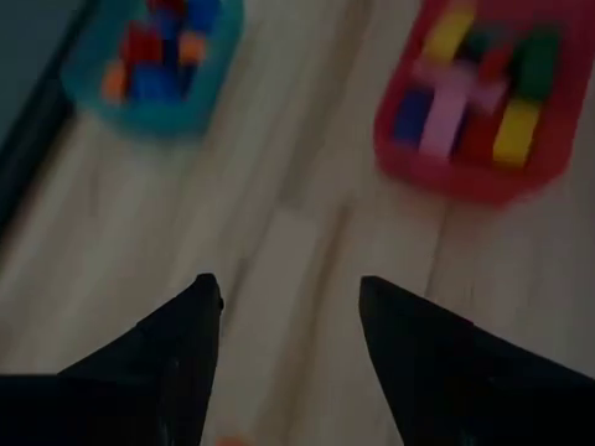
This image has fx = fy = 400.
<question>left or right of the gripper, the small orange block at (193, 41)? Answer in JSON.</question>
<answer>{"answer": "left"}</answer>
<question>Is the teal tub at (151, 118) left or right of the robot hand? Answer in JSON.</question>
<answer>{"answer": "left"}</answer>
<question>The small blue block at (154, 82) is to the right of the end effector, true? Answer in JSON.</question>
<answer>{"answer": false}</answer>
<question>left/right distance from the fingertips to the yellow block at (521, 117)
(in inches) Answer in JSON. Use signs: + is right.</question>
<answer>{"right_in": 8.0}</answer>
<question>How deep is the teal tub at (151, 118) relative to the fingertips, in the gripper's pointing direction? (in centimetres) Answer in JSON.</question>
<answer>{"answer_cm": 26.4}</answer>
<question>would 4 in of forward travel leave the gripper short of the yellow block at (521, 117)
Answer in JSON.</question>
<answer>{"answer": true}</answer>
